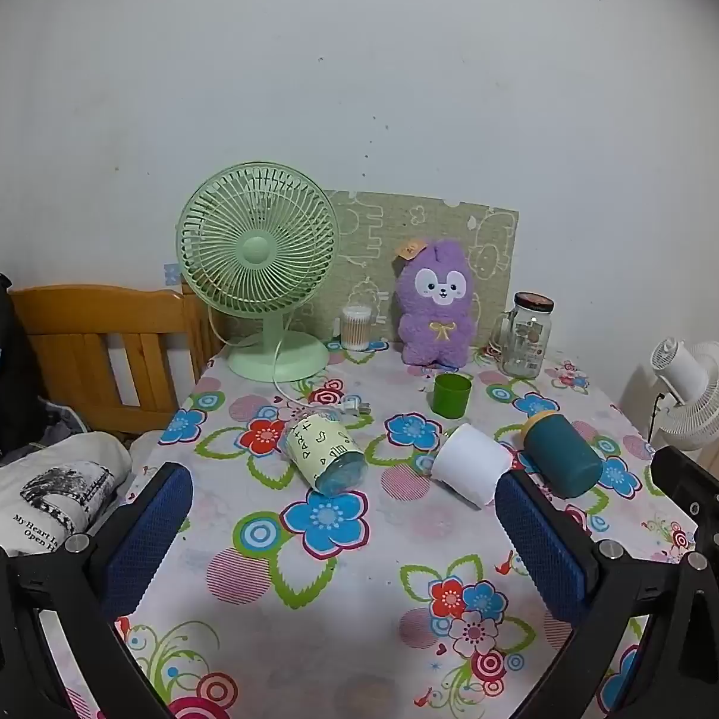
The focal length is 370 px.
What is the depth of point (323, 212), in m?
0.446
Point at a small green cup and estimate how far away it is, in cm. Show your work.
Pixel: (452, 394)
Opposite edges: (432, 392), (469, 398)
Size in pixels = √((469 - 432)² + (398 - 392)²) = 37 px
Physical size ≈ 5.1 cm
Depth = focal length · physical size / size in pixels = 370 · 5.1 / 37 = 51.0 cm
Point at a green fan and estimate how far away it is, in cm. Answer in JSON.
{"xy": [258, 267], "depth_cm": 44.3}
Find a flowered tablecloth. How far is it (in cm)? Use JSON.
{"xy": [338, 587], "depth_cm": 26.1}
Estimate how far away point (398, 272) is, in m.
0.665
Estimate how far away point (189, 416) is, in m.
0.468
